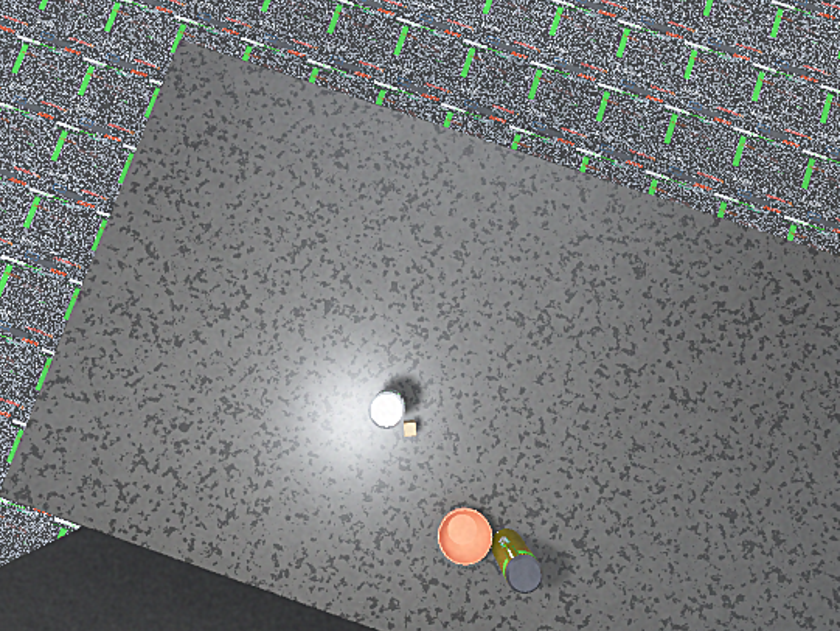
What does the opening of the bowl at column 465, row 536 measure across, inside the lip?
8 centimetres
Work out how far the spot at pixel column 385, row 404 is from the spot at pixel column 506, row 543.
29 centimetres
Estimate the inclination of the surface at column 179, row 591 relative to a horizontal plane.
90°
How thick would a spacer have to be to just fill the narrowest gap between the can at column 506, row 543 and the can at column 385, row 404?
25 centimetres
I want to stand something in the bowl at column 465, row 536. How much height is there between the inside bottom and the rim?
4 centimetres
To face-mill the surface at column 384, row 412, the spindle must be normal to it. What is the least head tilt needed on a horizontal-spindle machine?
90°
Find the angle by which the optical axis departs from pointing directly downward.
6°
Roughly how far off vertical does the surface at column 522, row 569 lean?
89°
